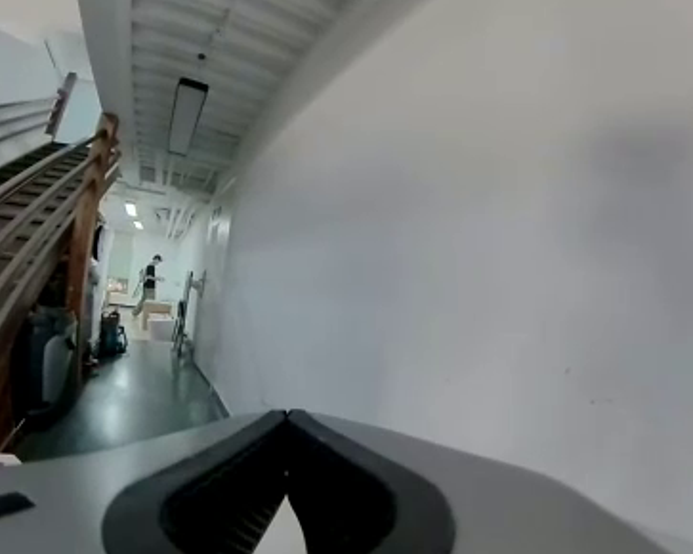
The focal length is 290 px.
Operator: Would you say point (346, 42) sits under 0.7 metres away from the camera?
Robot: No
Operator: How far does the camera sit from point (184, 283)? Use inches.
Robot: 136.6 inches, roughly.
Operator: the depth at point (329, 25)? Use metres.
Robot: Somewhere near 1.303 metres.
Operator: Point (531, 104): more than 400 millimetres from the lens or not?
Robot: Yes
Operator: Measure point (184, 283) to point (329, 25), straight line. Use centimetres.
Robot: 336.8 centimetres or so.
